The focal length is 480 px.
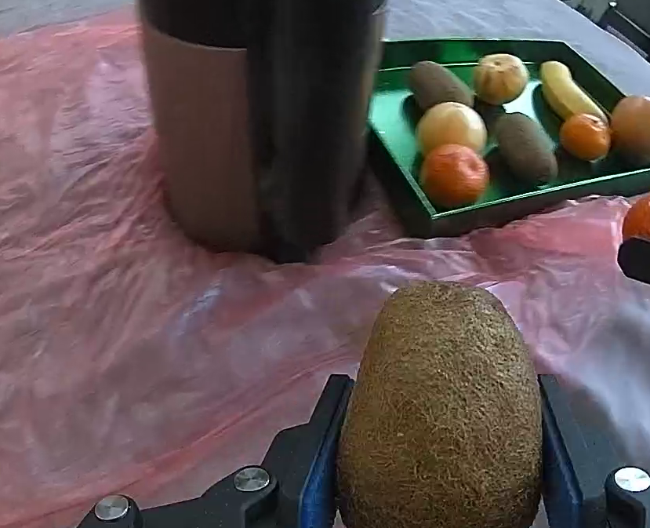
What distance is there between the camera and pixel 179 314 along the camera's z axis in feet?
0.855

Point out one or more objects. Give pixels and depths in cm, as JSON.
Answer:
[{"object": "brown kiwi", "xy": [441, 441], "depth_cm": 8.0}]

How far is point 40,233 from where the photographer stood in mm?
289

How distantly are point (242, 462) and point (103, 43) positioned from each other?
0.397 meters

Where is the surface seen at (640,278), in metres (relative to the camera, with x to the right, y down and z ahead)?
(0.124, 0.006, 0.162)

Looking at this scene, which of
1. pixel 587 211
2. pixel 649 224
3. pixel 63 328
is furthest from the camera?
pixel 587 211

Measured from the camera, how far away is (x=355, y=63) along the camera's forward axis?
5.61 inches

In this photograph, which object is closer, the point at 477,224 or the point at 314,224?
the point at 314,224

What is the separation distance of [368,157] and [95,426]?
9.75 inches

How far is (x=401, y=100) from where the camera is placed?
405 mm

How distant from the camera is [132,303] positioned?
0.885 feet

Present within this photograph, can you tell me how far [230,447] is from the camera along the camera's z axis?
0.216 metres

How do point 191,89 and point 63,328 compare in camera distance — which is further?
point 63,328

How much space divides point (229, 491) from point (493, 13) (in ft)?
2.105

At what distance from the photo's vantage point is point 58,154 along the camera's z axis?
1.062ft

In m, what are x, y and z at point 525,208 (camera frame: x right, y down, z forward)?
(0.134, -0.038, 0.302)

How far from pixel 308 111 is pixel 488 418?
110mm

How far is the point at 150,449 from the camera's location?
21.4 centimetres
